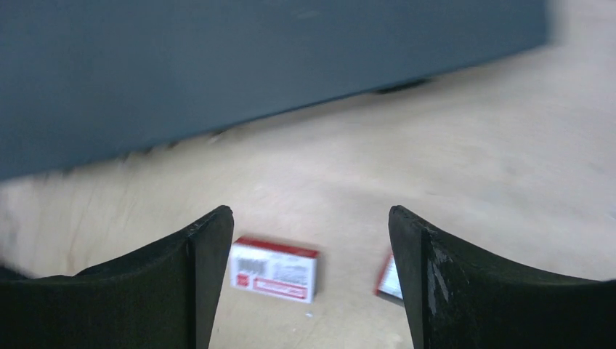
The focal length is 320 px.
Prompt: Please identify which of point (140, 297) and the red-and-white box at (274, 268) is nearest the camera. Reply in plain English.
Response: In the depth comparison of point (140, 297) and the red-and-white box at (274, 268), the closer one is point (140, 297).

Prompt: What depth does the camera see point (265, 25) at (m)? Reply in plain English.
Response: Seen from the camera, point (265, 25) lies at a depth of 0.177m.

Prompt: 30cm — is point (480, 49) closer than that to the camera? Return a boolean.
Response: True

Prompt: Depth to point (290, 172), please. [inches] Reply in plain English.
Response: From where the picture was taken, point (290, 172) is about 9.4in away.

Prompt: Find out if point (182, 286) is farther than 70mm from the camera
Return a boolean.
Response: True

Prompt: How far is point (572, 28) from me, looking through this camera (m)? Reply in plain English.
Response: Point (572, 28) has a depth from the camera of 0.174m.

